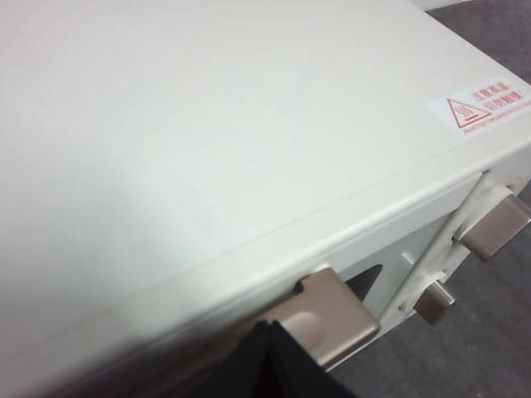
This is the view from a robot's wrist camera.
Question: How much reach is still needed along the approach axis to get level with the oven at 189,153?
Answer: 4.3 cm forward.

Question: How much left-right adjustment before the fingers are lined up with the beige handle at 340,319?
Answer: Close to 2.0 cm right.

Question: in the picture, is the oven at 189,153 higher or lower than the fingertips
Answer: The oven at 189,153 is higher in the picture.

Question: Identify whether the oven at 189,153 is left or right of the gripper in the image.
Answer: Looks like left.

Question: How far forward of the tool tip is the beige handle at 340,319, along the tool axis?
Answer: Around 1.1 cm to go.

